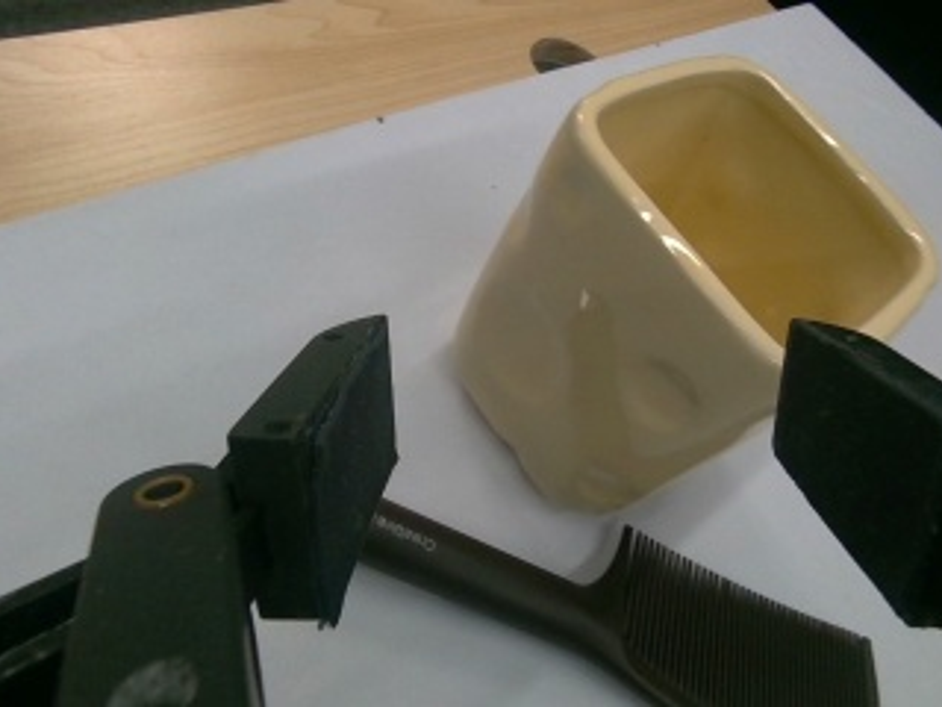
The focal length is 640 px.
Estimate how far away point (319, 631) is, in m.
0.17
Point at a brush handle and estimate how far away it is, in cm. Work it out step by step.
Position in the image: (419, 552)
Edges: (473, 604), (496, 551)
Size in pixels = sqrt((496 - 473)**2 + (604 - 551)**2) = 58 px
Real size ~ 1.6 cm
Depth = focal length * real size / size in pixels = 640 * 1.6 / 58 = 17.7 cm
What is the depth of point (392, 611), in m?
0.18
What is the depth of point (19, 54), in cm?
25.3
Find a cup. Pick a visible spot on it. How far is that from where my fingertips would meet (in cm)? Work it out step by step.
Where the fingertips would meet: pixel (578, 365), depth ~ 11.2 cm
Cup: pixel (705, 225), depth ~ 20.6 cm
Forward = object depth - fingertip depth = 20.6 - 11.2 = 9.4 cm
Right of the fingertips ~ 4.9 cm
Down from the fingertips ~ -4.3 cm
Total distance = sqrt(forward**2 + right**2 + down**2) = sqrt(9.4**2 + 4.9**2 + (-4.3)**2) = 11.4 cm
